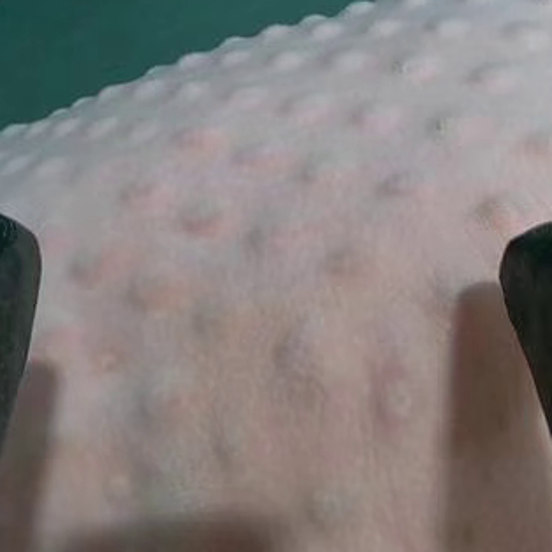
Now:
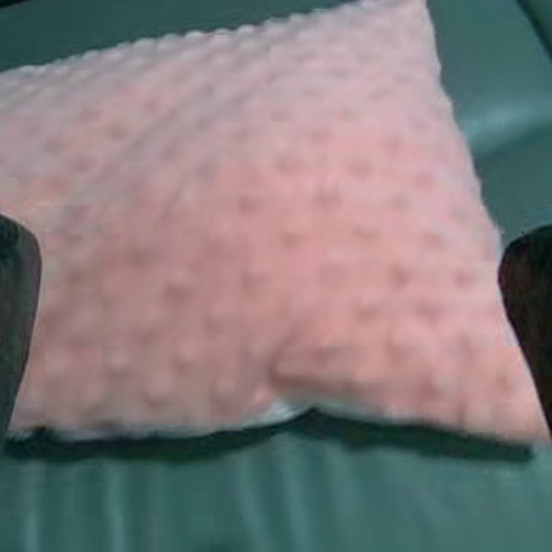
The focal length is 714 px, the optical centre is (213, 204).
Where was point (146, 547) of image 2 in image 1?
out of view
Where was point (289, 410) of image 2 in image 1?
out of view
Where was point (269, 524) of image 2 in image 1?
out of view
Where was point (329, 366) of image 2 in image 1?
out of view
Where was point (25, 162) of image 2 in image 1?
out of view
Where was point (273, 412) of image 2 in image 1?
out of view
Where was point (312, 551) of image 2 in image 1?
out of view
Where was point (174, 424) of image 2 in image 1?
out of view
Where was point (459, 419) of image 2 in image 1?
out of view
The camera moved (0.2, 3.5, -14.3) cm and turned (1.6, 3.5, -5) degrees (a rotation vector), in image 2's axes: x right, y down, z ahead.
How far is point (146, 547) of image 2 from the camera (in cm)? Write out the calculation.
In image 1: out of view, so can't triangulate
Depth by eye ≈ 30.9 cm
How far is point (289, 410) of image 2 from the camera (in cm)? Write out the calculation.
In image 1: out of view, so can't triangulate
Depth by eye ≈ 27.8 cm
